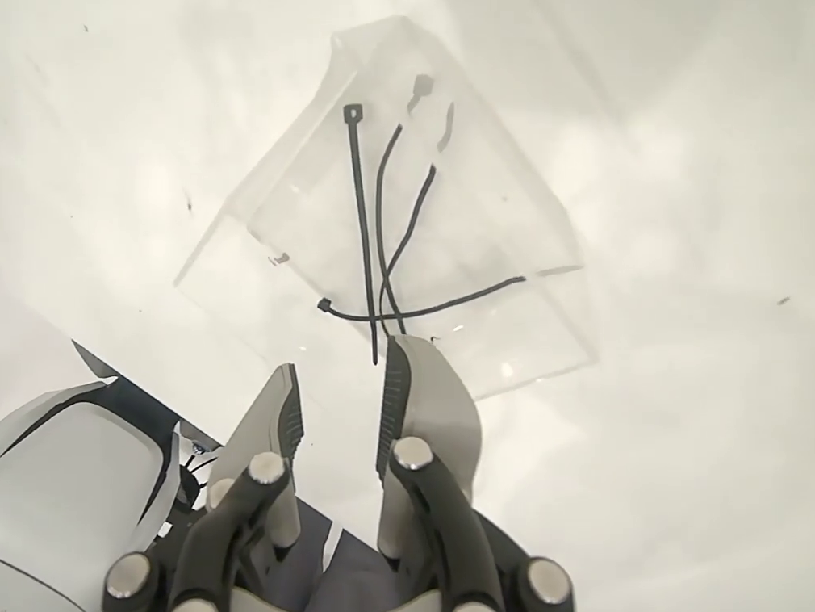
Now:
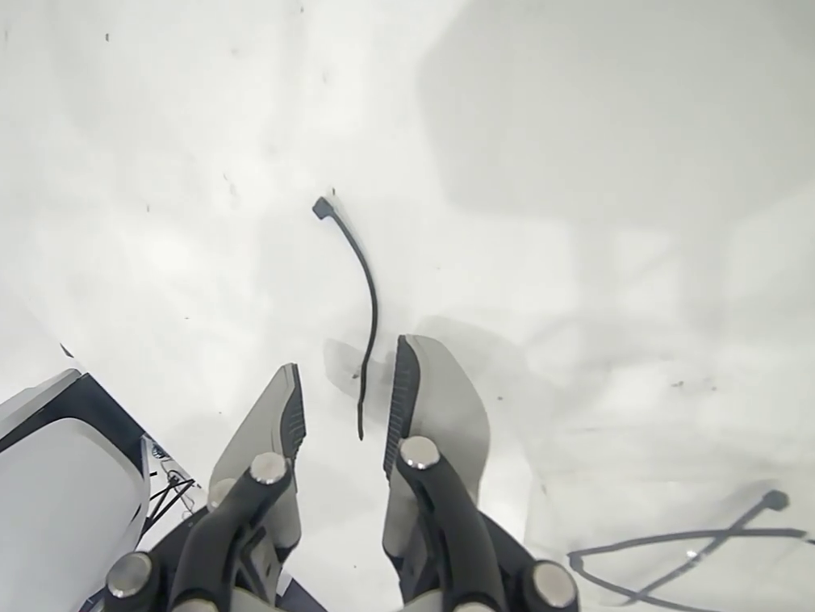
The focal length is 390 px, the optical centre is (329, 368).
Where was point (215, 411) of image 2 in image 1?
[137, 306]
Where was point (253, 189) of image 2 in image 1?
[53, 56]
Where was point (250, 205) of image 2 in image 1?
[58, 72]
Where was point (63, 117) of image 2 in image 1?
out of view
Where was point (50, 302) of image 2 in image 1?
[2, 258]
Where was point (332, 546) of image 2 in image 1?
hidden
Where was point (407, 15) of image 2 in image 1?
out of view
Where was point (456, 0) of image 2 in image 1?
out of view
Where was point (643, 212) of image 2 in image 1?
out of view
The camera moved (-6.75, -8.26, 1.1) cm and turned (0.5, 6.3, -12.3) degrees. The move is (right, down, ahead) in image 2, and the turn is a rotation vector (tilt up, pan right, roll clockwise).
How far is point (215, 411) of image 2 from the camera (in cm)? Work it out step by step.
Same point in image 1: (137, 306)
Lens distortion: small
Corrected for the turn = (137, 306) rotated by (-0.5, -6.3, 12.3) degrees = (100, 259)
Disparity in y = 259 - 411 = -152 px
Pixels from centre = 259 - 368 = -109 px
Depth = (focal length · move down - pixels from centre · move ahead) / disparity = (390 · (-8.26) - (-109) · 1.1) / (-152) = (-3221.4 - (-119.9)) / (-152) = -3101.5 / (-152) = 20.4 cm
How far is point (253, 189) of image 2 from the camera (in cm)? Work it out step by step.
Same point in image 1: (53, 56)
Lens distortion: too large to triangulate
Depth ≈ 11.0 cm
